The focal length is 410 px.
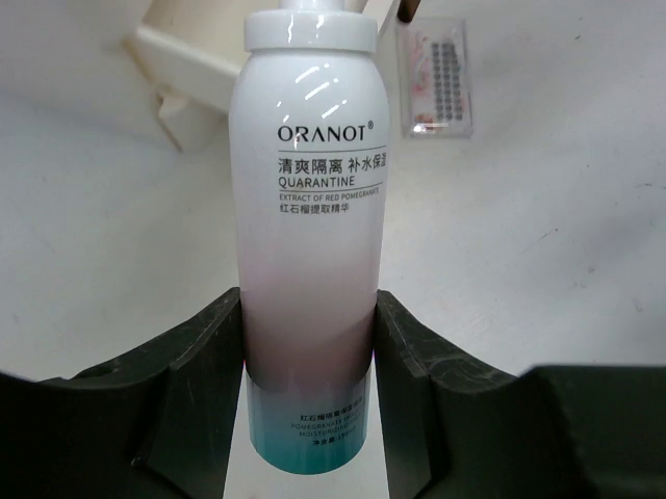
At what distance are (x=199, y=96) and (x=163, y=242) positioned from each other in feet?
0.45

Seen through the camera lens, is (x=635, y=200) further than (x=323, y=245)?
Yes

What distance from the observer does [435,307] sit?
1.183ft

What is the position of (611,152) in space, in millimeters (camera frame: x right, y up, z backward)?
(278, 99, -393)

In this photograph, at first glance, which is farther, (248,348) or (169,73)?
(169,73)

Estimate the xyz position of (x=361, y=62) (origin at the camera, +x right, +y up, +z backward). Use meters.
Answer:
(0.009, 0.047, -0.100)

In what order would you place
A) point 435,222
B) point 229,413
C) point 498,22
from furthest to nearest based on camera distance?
point 498,22 > point 435,222 > point 229,413

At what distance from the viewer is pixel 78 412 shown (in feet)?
0.16

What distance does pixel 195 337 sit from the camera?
96 mm

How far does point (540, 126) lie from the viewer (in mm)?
392

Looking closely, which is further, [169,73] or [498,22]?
[498,22]

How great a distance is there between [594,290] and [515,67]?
22.8cm

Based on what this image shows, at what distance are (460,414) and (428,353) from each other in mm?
37

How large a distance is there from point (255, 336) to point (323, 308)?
1.01 inches

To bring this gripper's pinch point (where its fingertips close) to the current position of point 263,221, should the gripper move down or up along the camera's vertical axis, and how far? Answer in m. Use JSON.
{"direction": "up", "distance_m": 0.025}

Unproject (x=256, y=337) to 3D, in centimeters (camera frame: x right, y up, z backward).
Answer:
(-2.1, -2.6, -12.5)

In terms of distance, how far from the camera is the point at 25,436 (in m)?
0.04

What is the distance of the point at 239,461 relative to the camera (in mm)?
332

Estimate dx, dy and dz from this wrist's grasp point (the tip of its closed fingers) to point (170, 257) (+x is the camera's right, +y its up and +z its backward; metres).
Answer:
(-0.129, 0.013, -0.203)

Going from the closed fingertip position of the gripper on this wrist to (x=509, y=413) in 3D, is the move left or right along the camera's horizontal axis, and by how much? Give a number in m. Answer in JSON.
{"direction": "right", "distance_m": 0.025}

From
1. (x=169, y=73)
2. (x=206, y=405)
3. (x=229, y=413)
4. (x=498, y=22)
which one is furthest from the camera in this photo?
(x=498, y=22)

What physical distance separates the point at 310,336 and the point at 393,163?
28.9cm

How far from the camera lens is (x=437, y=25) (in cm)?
40.1

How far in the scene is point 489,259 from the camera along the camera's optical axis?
0.37m

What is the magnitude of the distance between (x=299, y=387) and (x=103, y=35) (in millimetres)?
211

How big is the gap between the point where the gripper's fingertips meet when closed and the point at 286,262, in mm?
43

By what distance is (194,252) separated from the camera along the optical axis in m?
0.35
